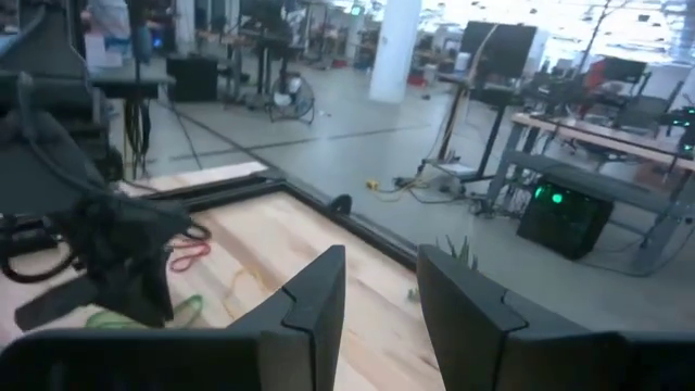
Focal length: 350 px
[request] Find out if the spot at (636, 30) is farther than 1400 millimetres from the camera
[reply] yes
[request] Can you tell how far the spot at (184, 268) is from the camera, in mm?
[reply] 524
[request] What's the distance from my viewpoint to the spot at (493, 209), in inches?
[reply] 119.1
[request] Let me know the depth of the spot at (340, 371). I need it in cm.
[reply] 41.0
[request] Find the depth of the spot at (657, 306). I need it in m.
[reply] 2.188
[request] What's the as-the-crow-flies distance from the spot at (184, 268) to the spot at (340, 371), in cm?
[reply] 27.9
